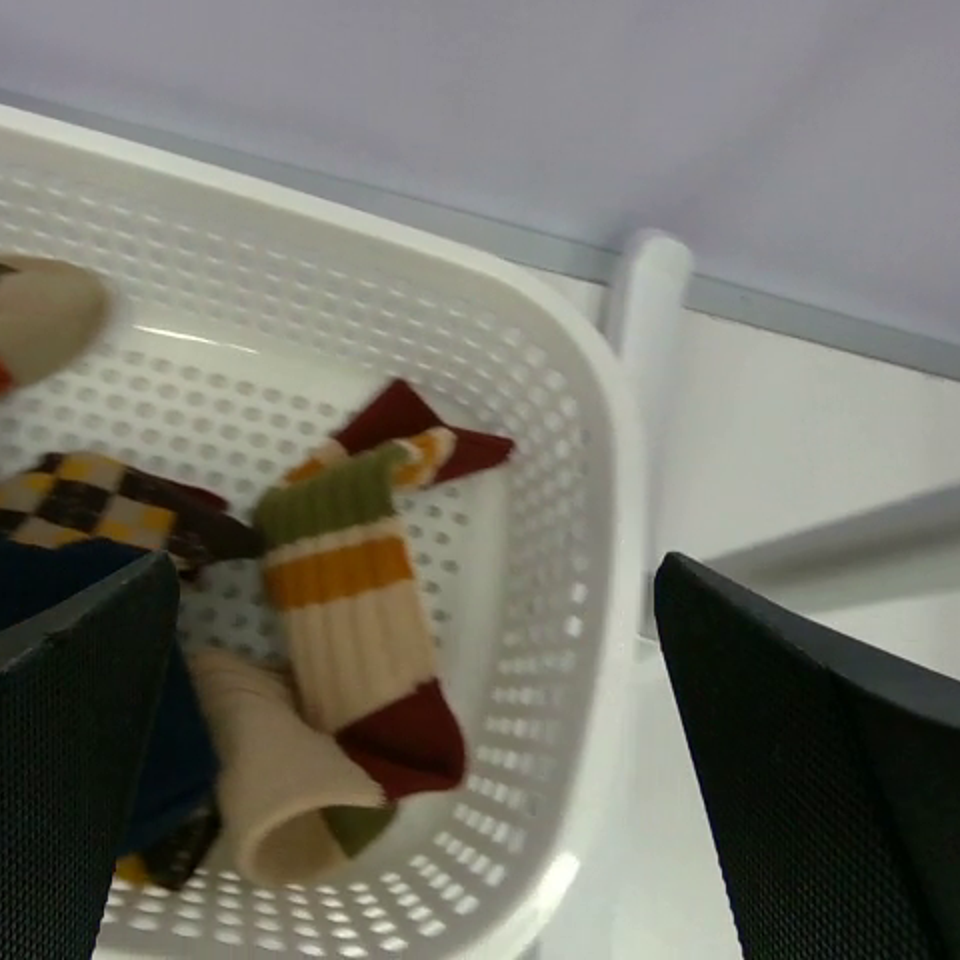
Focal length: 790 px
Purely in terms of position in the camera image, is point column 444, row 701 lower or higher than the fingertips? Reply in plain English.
Point column 444, row 701 is lower in the camera image.
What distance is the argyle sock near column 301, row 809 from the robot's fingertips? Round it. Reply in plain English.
0.11 meters.
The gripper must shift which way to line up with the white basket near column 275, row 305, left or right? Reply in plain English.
Left, I think.
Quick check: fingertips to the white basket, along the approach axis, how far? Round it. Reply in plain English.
About 0.18 meters, forward only.
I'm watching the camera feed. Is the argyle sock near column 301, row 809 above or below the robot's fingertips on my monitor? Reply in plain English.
In the photo, the argyle sock near column 301, row 809 is below the robot's fingertips.
